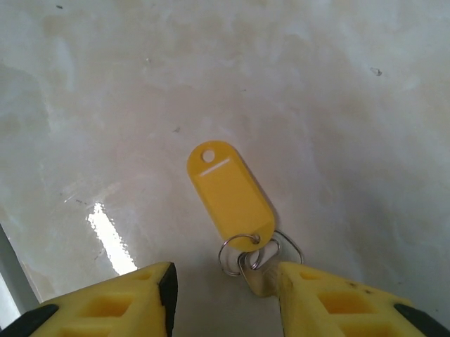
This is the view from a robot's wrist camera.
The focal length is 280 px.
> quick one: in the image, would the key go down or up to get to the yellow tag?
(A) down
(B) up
B
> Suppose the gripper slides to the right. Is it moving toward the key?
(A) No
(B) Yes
B
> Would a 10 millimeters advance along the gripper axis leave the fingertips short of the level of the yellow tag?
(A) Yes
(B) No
A
